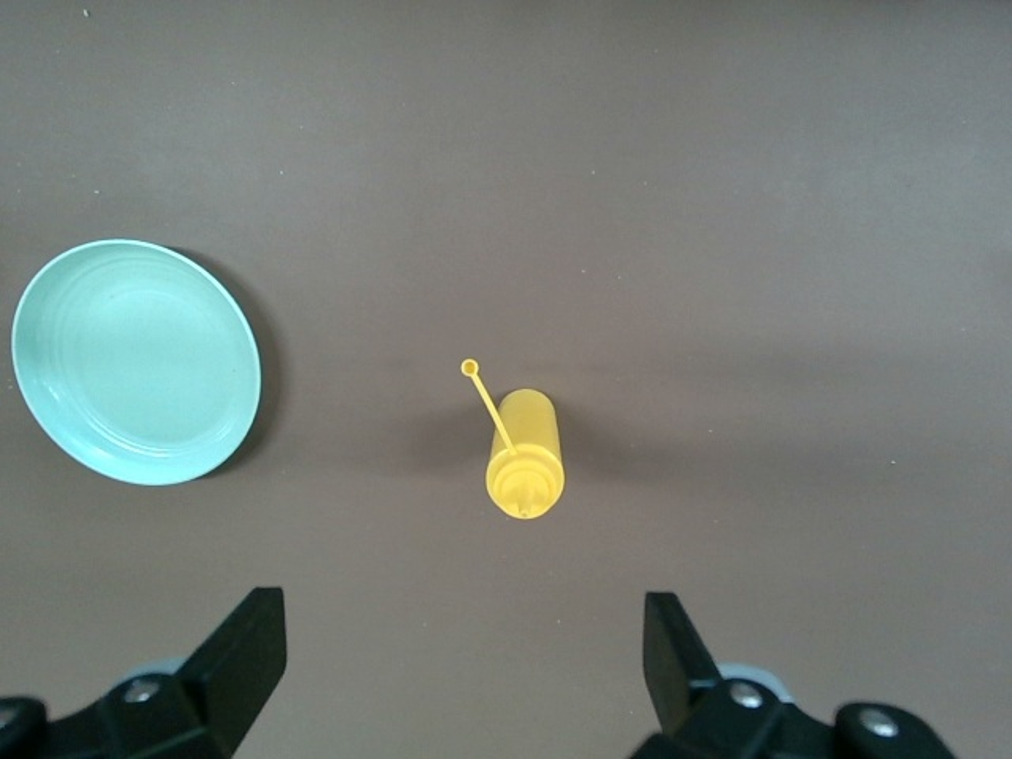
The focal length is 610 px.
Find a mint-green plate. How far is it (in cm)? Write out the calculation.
Position in the image: (135, 348)
Edge pixels: (43, 268), (229, 455)
Size in pixels = √((229 - 43)² + (455 - 268)²) = 264 px
Physical size ≈ 19.8 cm
Depth = focal length · physical size / size in pixels = 610 · 19.8 / 264 = 45.8 cm
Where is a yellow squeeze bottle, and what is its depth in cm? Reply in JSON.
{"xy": [525, 478], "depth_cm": 35.6}
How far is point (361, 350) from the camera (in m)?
0.495
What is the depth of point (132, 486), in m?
0.532
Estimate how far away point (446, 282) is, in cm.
48.0
